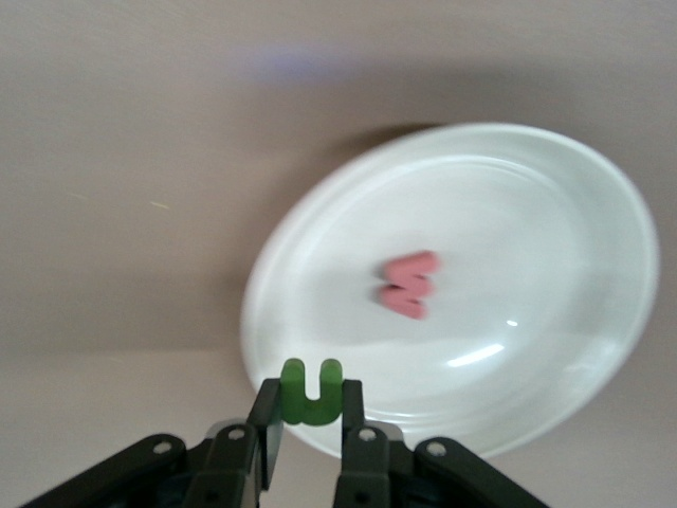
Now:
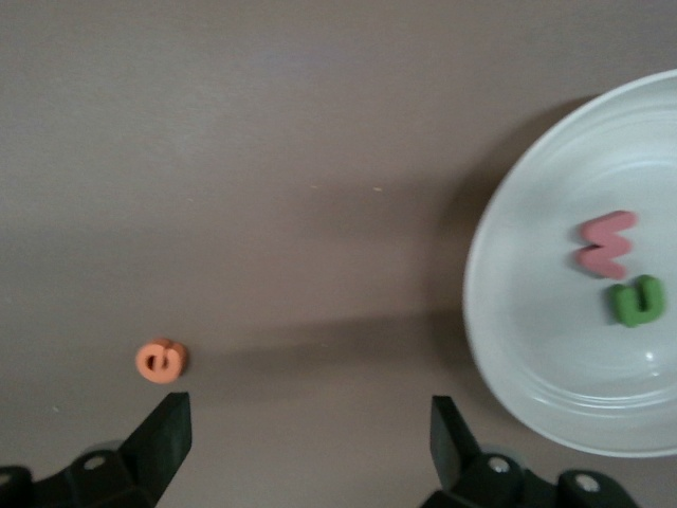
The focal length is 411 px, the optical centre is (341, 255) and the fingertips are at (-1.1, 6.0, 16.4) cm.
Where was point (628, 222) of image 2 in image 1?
[432, 266]
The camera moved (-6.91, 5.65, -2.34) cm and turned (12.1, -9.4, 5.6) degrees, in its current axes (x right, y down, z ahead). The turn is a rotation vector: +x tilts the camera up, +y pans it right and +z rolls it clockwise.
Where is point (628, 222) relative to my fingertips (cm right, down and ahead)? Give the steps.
Same point in image 1: (432, 266)
Lens distortion: small
Corrected for the turn = (432, 266) rotated by (-12.1, 9.4, -5.6) degrees = (515, 344)
Parallax in y = 344 - 222 = 122 px
Pixels from centre = 344 - 255 = 89 px
Depth = (focal length * move down - pixels from centre * move ahead) / parallax = (411 * 5.65 - 89 * (-2.34)) / 122 = (2322.15 - (-208.26)) / 122 = 2530.41 / 122 = 20.7 cm
Right of the camera ≈ 14.7 cm
Down from the camera ≈ -1.7 cm
From the fingertips = (right, down, depth) - fingertips = (14.7, -1.7, 20.7) - (-1.1, 6.0, 16.4) = (15.8, -7.7, 4.3) cm
Is that point where the fingertips would close? no
